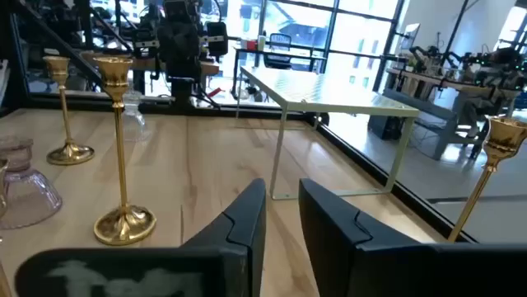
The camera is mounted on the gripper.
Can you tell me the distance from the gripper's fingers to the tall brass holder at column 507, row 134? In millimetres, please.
223 millimetres
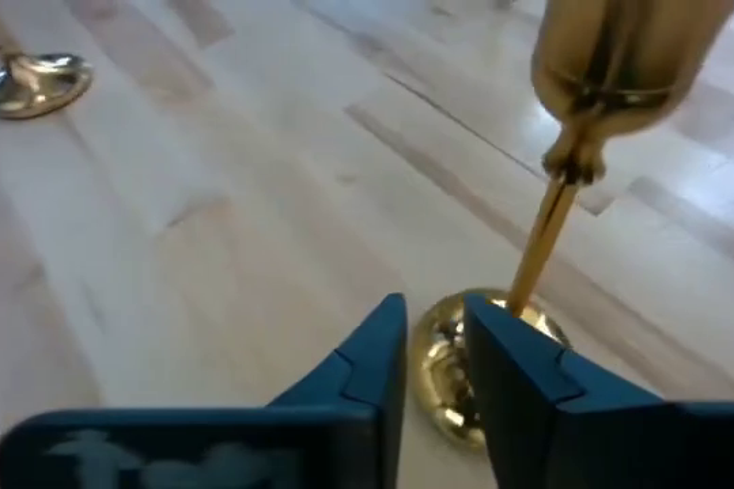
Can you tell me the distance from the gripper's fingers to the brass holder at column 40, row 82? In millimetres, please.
325 millimetres
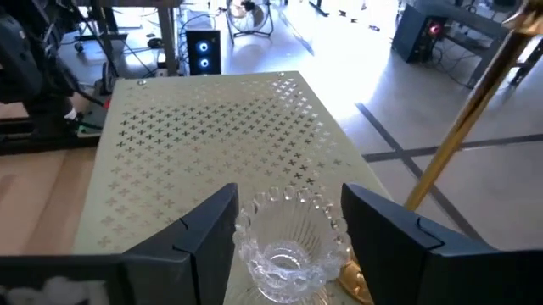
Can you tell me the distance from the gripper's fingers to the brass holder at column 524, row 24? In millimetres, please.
91 millimetres
